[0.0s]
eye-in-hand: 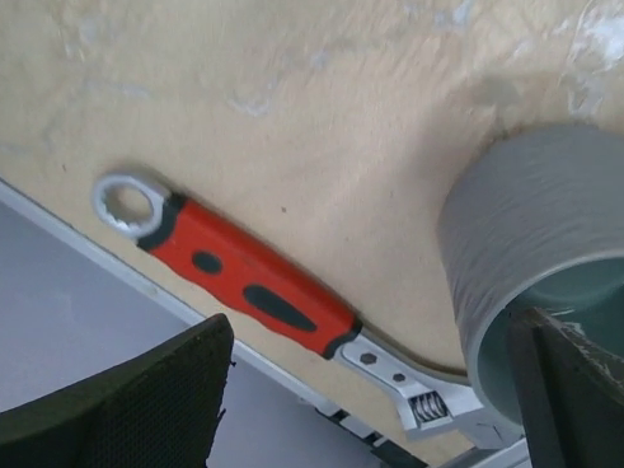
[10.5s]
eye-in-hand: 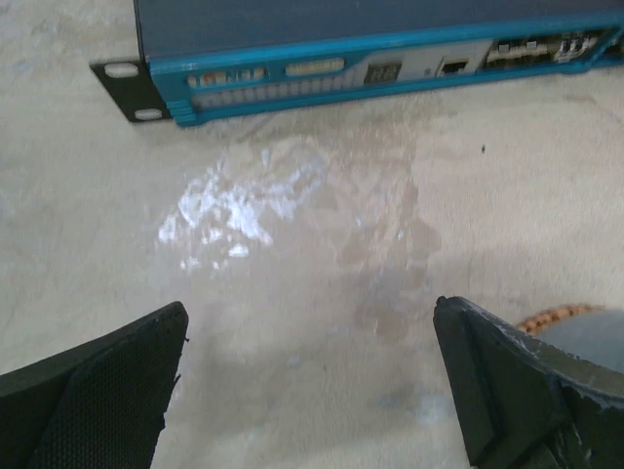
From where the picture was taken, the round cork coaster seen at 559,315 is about 18 centimeters away.
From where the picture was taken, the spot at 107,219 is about 19 centimeters away.
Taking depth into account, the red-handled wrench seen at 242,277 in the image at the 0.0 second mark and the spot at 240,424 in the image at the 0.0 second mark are 11 centimeters apart.
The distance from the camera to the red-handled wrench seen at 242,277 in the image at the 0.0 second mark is 26 centimeters.
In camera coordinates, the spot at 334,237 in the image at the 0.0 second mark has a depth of 26 centimeters.
